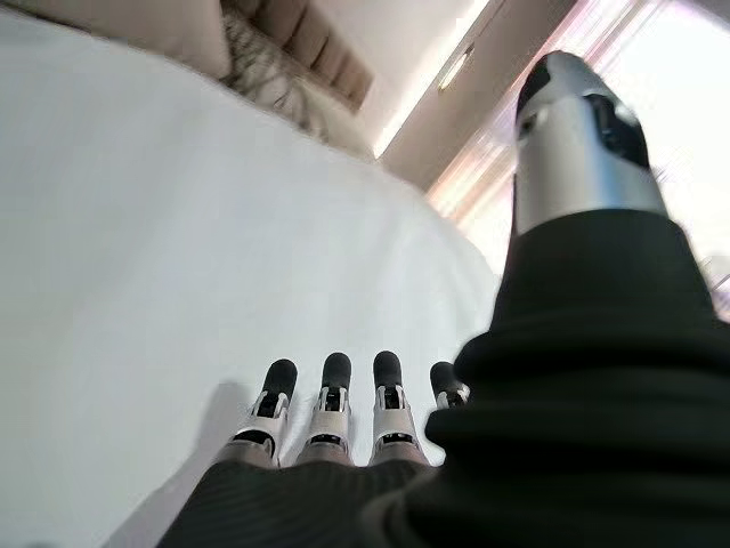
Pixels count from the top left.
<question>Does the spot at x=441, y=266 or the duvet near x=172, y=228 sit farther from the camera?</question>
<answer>The spot at x=441, y=266.</answer>
